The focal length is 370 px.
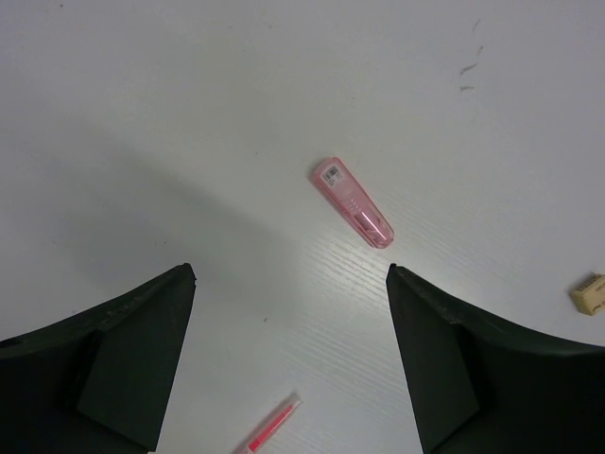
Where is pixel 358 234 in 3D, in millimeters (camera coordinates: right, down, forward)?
(43, 6, 306)

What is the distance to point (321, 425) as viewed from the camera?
11.79 inches

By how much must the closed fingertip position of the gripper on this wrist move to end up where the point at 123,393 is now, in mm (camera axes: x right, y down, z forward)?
(-39, 23, -57)

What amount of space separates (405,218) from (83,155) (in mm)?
262

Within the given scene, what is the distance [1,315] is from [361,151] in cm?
30.6

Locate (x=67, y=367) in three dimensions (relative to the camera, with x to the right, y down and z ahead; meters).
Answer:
(-0.046, 0.027, 0.071)

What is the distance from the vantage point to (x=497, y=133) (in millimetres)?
322

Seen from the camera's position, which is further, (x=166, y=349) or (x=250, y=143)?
(x=250, y=143)

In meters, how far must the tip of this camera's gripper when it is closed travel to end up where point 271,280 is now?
0.152

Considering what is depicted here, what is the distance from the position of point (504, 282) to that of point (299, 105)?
232mm

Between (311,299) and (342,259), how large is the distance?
41mm

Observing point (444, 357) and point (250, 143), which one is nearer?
point (444, 357)

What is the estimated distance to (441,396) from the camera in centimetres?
9.2

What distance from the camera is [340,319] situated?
0.995 ft

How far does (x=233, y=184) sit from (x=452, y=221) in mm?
186

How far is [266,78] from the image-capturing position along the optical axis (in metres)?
0.302

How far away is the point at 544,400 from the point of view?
2.19 inches

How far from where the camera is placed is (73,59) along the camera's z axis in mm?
286

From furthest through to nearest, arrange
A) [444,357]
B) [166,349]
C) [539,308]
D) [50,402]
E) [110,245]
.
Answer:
[539,308], [110,245], [166,349], [444,357], [50,402]

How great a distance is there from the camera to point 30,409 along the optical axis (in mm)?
62

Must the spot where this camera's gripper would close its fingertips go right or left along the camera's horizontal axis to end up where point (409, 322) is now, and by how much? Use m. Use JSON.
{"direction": "right", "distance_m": 0.040}

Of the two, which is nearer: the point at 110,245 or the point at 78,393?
the point at 78,393

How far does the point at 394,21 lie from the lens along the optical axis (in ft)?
1.034

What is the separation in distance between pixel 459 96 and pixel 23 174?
359 millimetres

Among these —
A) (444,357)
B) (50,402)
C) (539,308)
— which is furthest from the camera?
(539,308)

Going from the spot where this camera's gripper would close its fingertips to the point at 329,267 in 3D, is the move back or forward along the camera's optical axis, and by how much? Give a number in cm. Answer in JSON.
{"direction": "forward", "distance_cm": 15.4}

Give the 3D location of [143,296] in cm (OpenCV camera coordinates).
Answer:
(-4.8, 2.0, 10.9)
